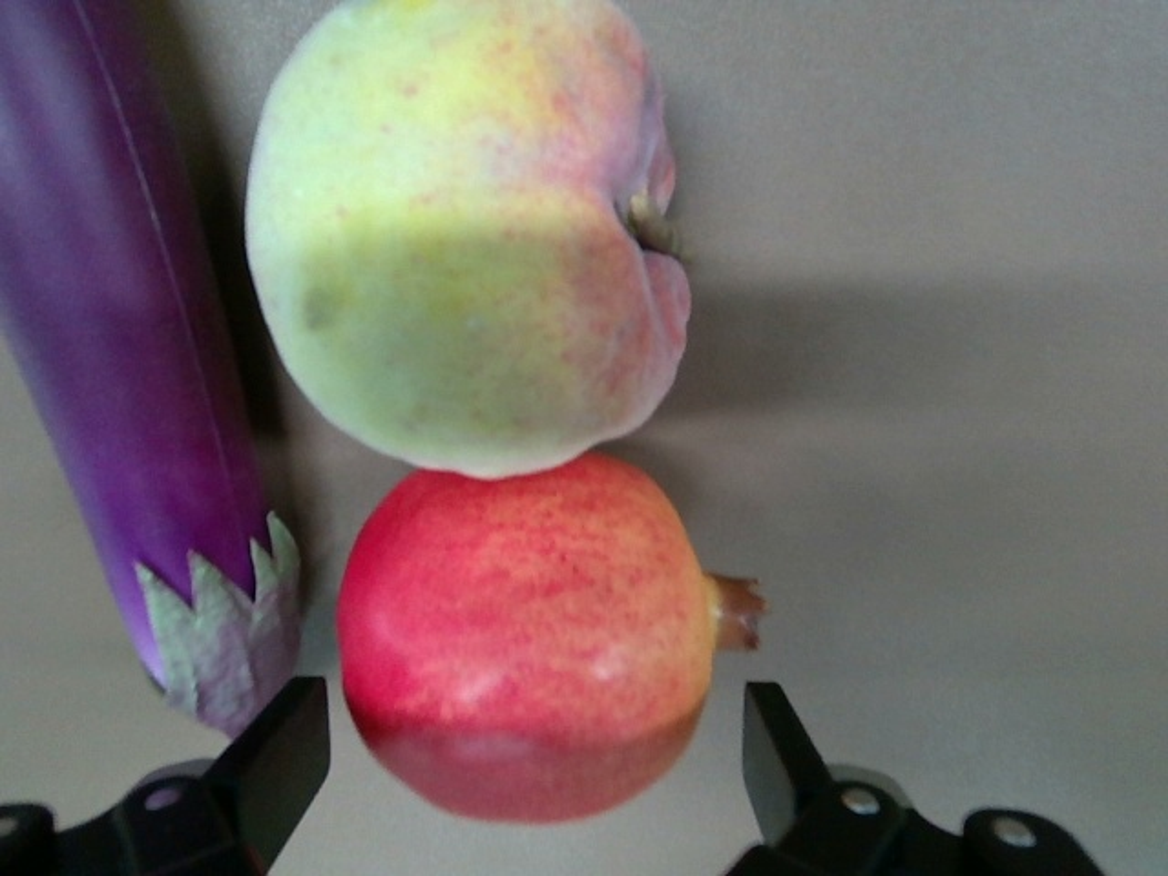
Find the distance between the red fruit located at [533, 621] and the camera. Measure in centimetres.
~11.9 centimetres
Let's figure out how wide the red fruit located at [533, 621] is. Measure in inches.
~2.9 inches
